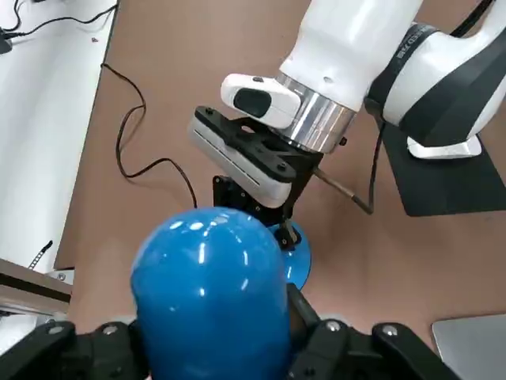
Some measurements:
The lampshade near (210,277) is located 3 in from the end effector's fingertips.
